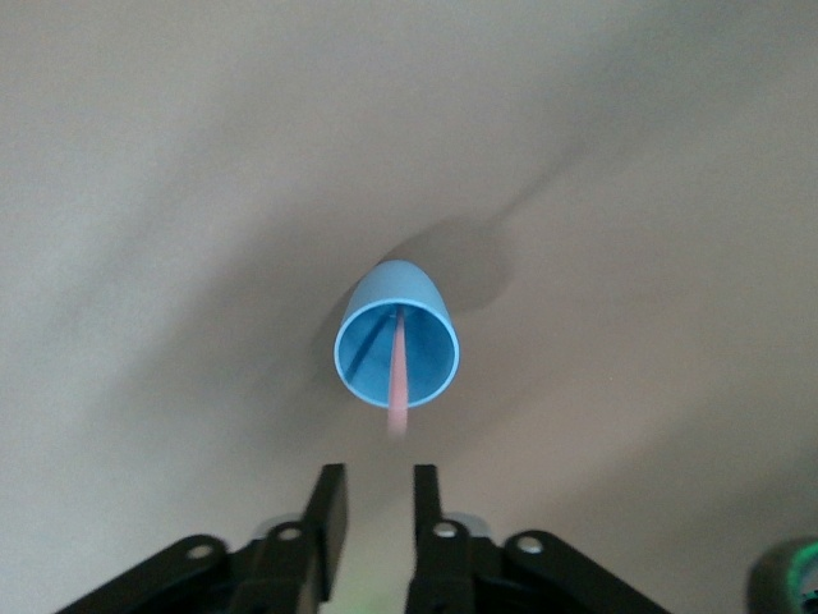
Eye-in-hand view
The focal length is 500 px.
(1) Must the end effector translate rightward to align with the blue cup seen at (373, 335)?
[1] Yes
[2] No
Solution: [2]
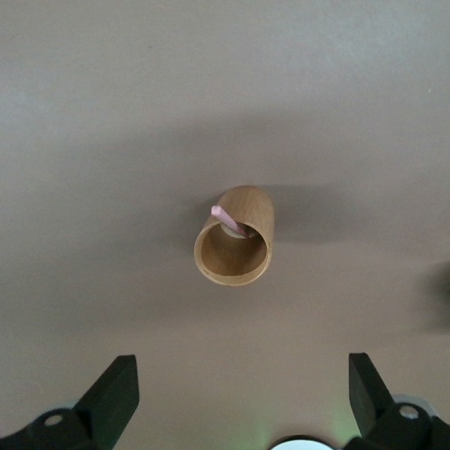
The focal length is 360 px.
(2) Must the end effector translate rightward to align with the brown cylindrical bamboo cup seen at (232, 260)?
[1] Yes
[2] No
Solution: [2]
